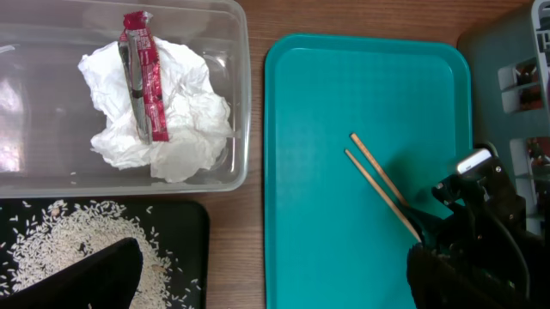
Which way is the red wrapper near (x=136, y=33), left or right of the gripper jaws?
left
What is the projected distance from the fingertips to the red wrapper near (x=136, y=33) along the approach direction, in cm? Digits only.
20.1
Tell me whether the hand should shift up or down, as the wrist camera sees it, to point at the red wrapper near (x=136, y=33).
up
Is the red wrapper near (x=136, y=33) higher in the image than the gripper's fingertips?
yes
